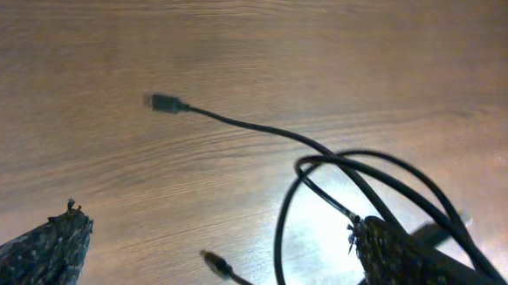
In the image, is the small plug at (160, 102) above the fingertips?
yes
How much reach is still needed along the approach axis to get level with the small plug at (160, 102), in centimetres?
21cm
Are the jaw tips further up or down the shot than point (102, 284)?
up
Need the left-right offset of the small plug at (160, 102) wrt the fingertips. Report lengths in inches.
left by 3in
